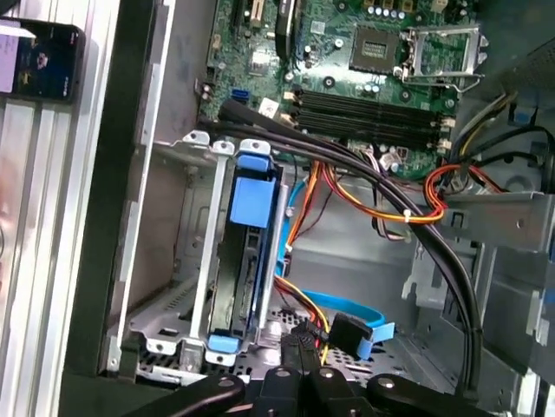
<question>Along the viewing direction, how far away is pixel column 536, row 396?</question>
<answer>About 190 millimeters.</answer>
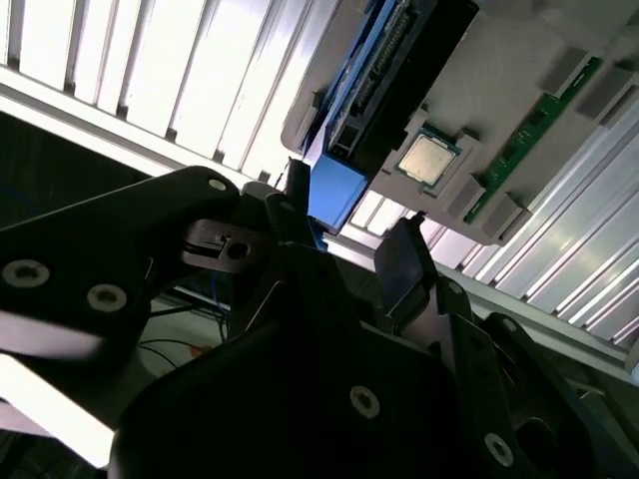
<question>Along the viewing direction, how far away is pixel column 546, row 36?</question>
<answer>About 262 millimeters.</answer>
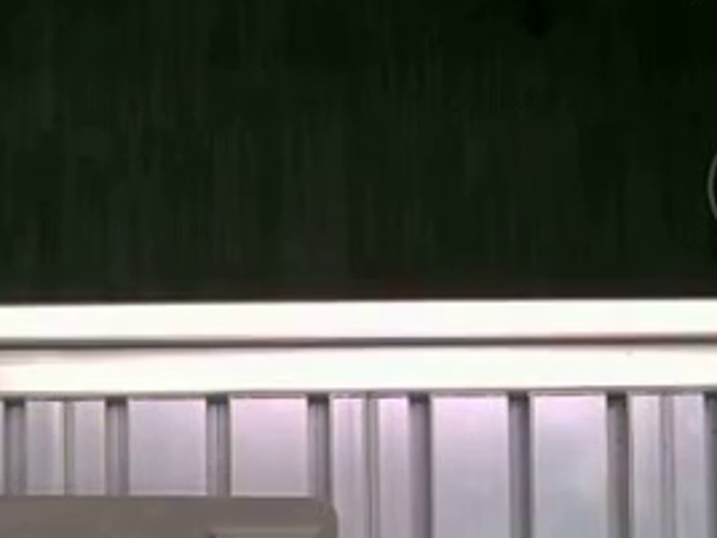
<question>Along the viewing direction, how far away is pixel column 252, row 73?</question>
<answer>About 1285 millimeters.</answer>
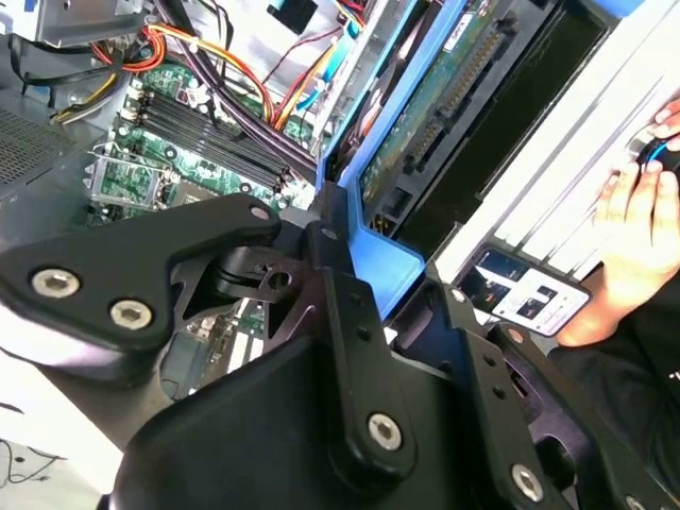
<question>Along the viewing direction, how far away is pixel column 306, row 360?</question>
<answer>About 78 millimeters.</answer>
